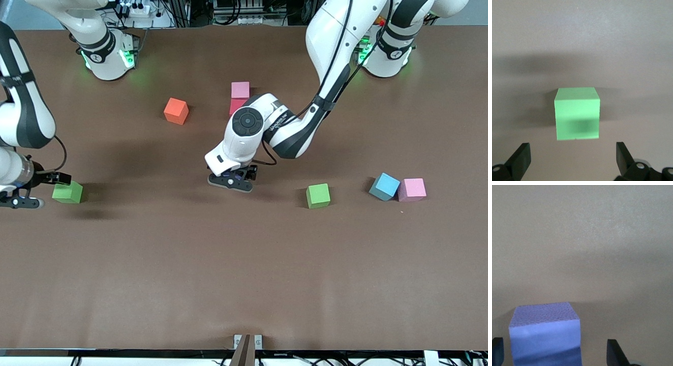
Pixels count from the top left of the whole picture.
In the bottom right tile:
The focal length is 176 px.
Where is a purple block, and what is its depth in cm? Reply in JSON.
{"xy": [545, 348], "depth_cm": 14.2}
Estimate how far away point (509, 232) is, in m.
0.183
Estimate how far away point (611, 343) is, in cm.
14.0
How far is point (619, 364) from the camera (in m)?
0.116
